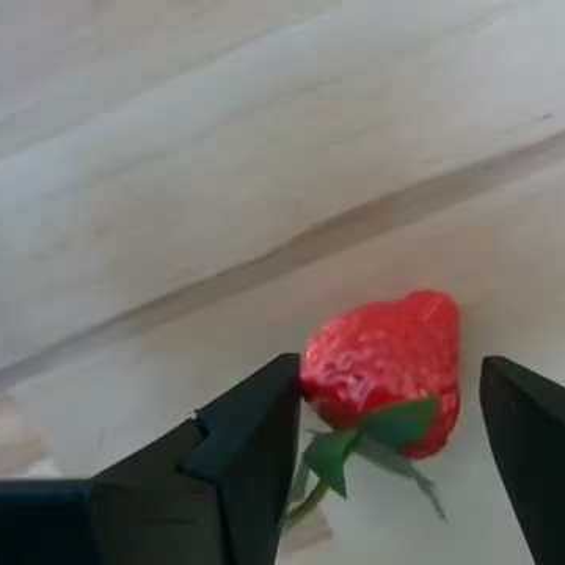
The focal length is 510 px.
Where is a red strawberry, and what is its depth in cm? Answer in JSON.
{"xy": [382, 350], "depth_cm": 9.1}
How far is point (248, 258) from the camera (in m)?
0.107
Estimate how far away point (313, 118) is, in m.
0.100
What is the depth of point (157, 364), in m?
0.113
